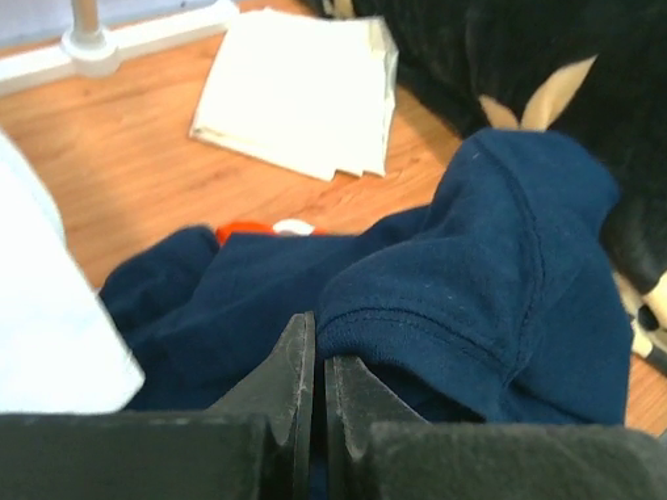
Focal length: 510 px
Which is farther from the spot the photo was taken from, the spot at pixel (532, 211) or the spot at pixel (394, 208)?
The spot at pixel (394, 208)

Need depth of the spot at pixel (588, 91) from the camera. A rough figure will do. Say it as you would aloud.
Eighteen inches

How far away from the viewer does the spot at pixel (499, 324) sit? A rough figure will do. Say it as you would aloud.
Five inches

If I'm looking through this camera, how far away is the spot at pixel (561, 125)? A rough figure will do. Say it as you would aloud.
Nineteen inches

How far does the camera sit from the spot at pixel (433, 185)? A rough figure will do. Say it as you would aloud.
Twenty-three inches

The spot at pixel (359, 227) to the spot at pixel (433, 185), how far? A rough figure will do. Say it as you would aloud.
Four inches

